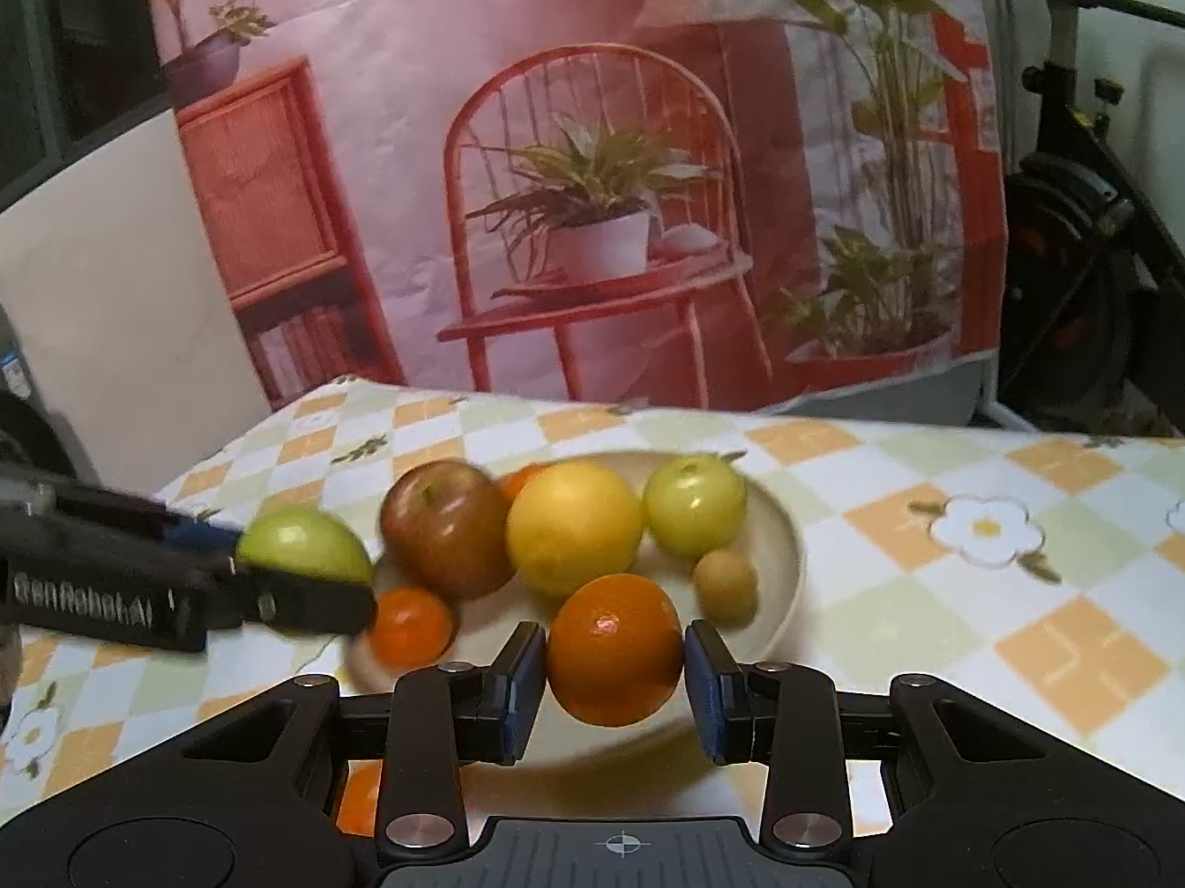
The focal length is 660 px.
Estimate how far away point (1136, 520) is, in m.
0.248
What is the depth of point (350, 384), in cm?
67.5
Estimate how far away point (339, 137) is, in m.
0.720
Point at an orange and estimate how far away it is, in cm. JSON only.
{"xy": [615, 648], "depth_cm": 13.7}
